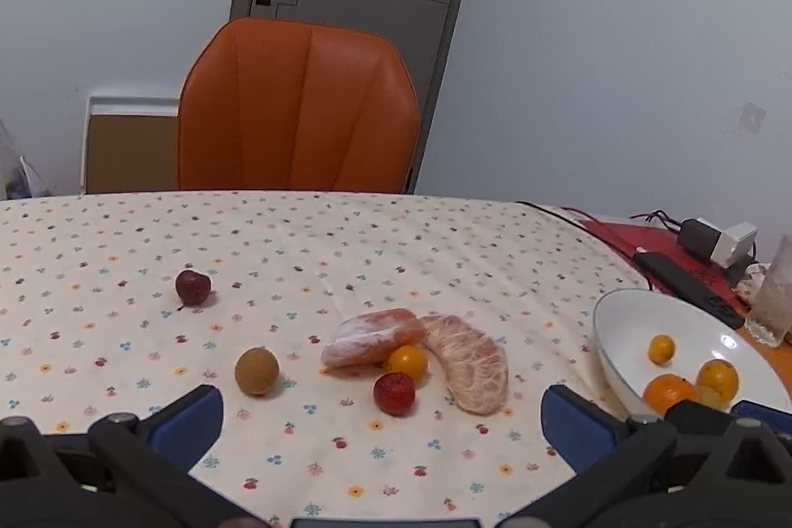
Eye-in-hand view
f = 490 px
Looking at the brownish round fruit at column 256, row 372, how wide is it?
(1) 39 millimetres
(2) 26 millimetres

(2) 26 millimetres

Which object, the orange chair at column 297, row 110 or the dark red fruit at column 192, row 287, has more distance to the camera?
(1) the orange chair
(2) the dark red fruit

(1) the orange chair

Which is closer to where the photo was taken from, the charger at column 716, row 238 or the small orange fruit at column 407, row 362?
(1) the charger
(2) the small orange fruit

(2) the small orange fruit

